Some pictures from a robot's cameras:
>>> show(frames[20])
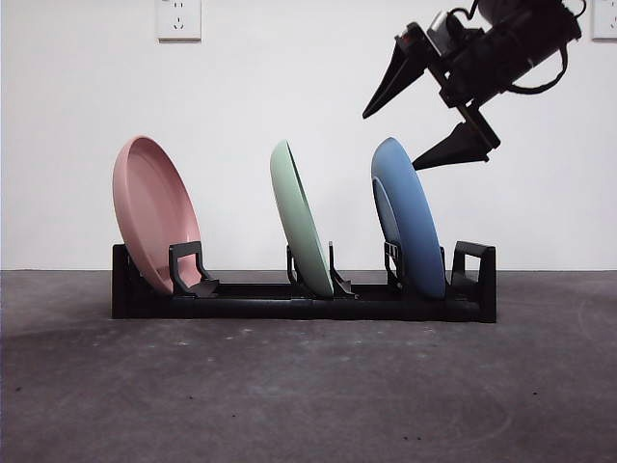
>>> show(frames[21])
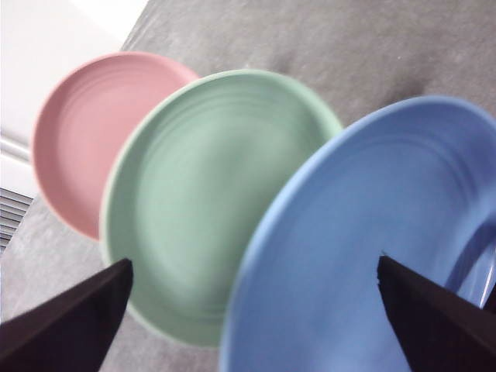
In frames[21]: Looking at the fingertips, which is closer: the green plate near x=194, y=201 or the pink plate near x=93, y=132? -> green plate
